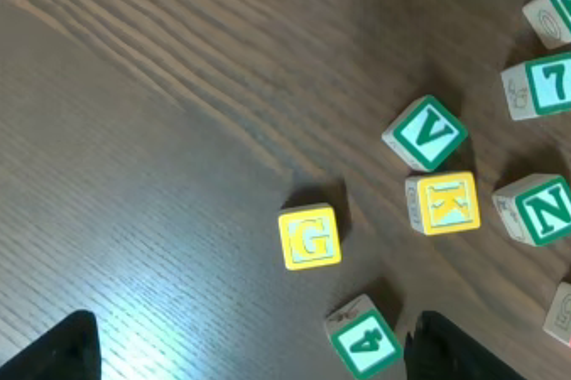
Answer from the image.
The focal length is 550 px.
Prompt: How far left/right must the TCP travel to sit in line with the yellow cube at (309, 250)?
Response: right 3.3 centimeters

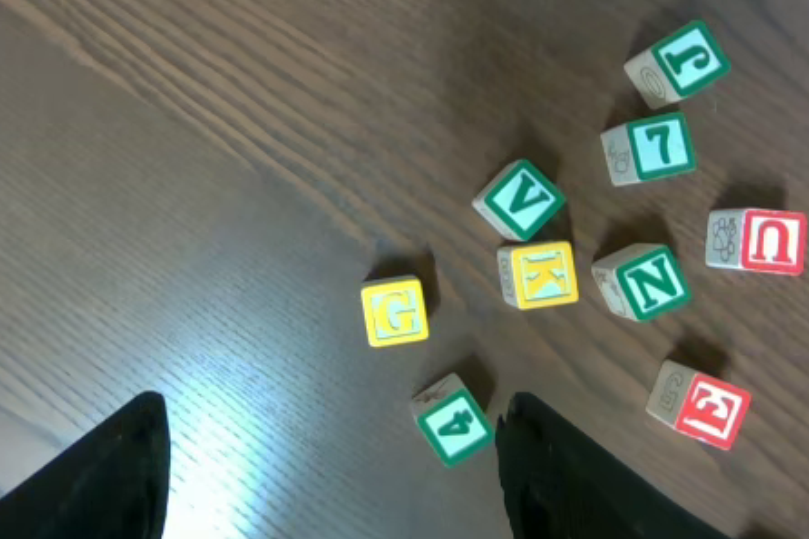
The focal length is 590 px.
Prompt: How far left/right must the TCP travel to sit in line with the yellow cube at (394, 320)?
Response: right 3.3 centimeters

